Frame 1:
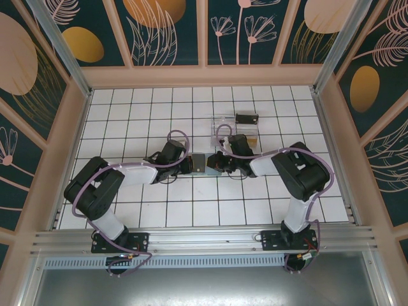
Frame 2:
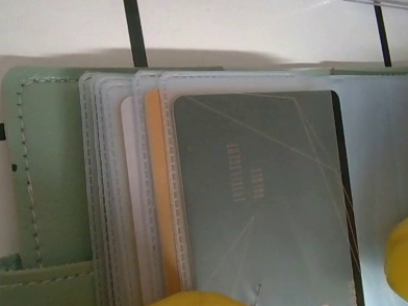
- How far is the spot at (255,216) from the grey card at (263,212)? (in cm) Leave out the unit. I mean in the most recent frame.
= 0.3
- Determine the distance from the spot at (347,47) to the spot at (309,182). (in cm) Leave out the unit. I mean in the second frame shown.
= 6.0
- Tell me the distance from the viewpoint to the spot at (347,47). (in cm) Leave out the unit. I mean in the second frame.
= 14.9
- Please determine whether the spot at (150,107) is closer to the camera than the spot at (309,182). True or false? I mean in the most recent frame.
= True.
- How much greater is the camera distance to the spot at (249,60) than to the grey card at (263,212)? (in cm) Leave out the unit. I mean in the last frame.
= 2.0
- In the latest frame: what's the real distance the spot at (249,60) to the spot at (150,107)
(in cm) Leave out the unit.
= 4.5
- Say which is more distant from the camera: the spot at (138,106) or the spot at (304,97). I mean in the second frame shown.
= spot at (304,97)
